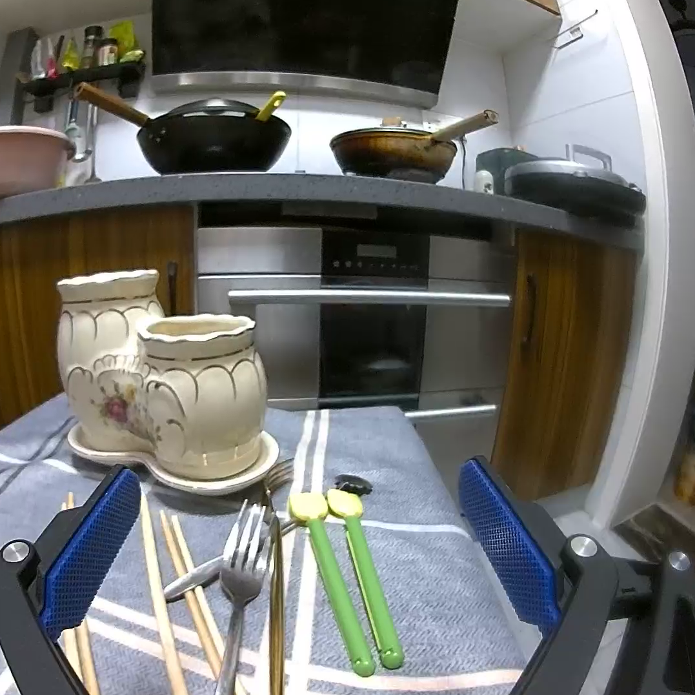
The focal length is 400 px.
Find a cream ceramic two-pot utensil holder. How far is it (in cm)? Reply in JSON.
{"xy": [201, 366], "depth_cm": 23.2}
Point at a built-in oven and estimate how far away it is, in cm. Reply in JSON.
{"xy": [362, 317], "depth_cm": 66.2}
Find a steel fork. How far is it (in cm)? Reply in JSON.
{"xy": [244, 559], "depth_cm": 20.1}
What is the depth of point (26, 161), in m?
0.497
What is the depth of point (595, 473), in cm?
87.2
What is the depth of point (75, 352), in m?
0.251
